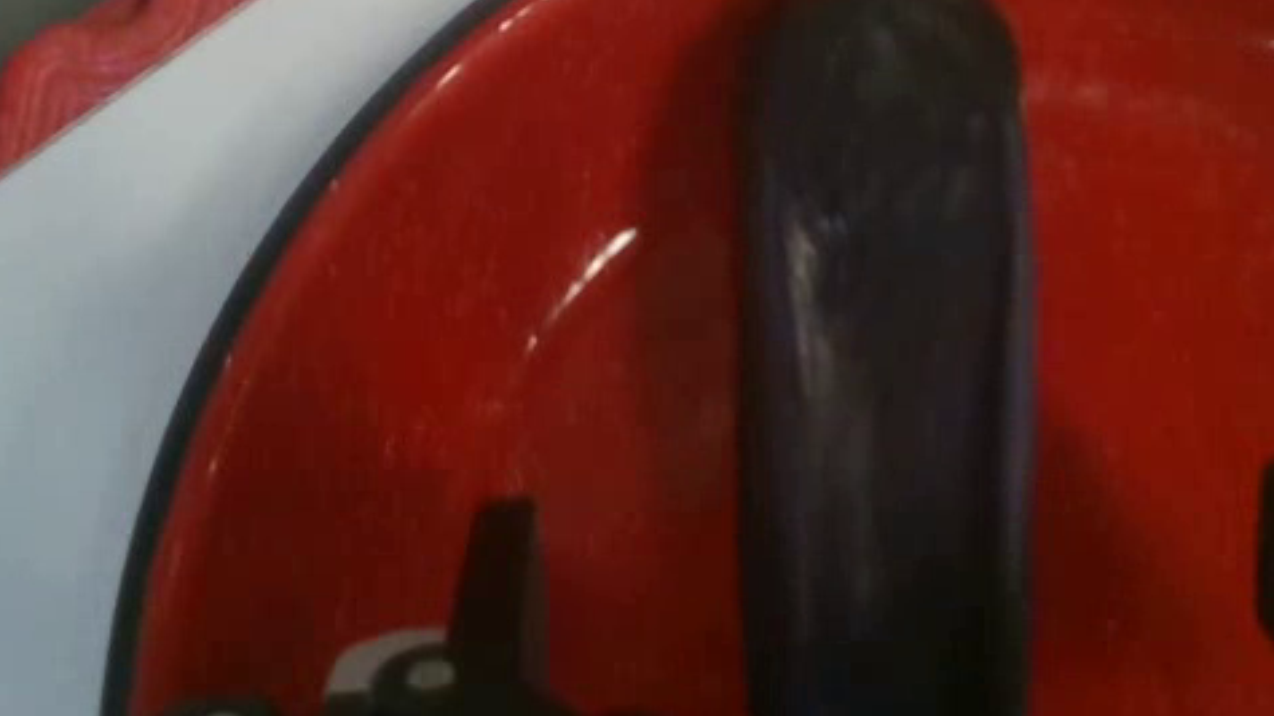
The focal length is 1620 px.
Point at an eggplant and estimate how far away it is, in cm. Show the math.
Location: (886, 390)
Endpoints: (741, 376), (1031, 376)
Apparent size = 1031 − 741 = 290 px
Physical size ≈ 3.8 cm
Distance = focal length × physical size / apparent size = 1620 × 3.8 / 290 = 21.2 cm
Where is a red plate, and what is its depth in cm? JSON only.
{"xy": [406, 333], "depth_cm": 22.8}
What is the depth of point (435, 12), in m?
0.248
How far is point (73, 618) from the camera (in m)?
0.228
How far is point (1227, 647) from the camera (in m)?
0.229
